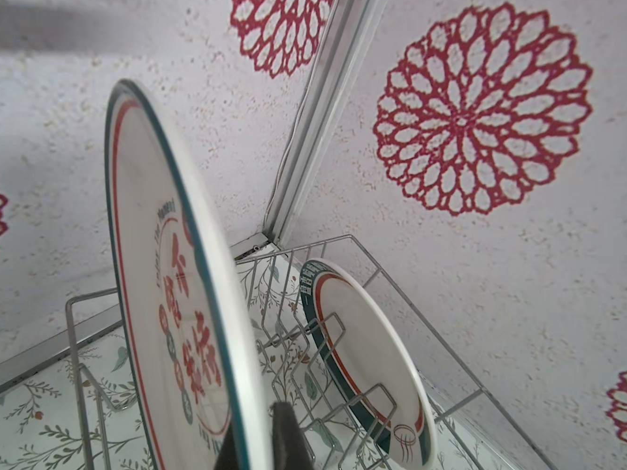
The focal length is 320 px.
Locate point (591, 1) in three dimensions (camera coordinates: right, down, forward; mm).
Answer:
(234, -188, 317)

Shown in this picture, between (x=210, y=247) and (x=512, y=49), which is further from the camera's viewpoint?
(x=512, y=49)

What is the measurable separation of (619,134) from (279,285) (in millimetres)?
392

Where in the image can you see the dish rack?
(476,395)

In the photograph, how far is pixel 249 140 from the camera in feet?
1.376

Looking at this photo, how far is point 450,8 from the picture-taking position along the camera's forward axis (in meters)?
0.368

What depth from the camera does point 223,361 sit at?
0.061 metres

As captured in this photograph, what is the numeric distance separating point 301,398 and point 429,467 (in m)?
0.152

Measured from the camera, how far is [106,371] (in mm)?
301

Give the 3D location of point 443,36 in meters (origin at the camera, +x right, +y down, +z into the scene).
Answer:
(0.139, -0.205, 0.379)

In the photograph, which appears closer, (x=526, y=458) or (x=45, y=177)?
(x=45, y=177)

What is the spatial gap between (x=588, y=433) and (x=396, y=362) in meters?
0.328

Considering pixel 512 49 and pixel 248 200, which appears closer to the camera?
pixel 512 49

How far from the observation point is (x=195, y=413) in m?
0.137

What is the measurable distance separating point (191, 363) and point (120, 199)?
92 millimetres

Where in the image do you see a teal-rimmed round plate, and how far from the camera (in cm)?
[368, 357], 31.4 cm

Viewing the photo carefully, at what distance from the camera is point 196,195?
67 millimetres

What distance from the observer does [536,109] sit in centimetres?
35.9

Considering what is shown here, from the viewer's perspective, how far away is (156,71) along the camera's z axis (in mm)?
262
